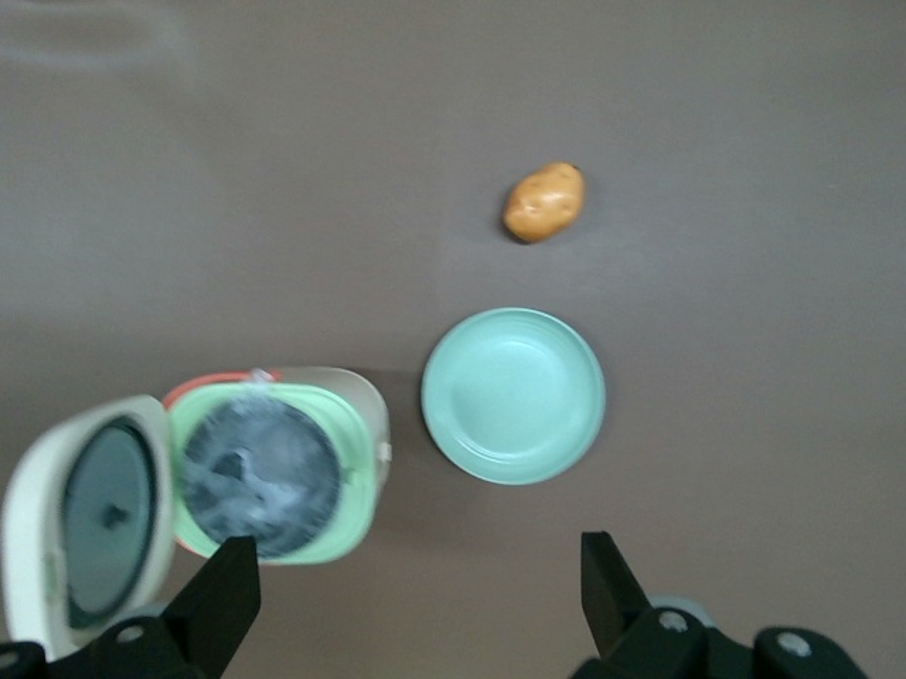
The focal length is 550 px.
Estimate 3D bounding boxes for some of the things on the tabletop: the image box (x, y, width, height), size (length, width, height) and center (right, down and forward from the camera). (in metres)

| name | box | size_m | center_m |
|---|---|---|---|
| light green plate | [422, 308, 184, 177] | [0.197, 0.196, 0.020] | [0.068, 0.064, 0.621] |

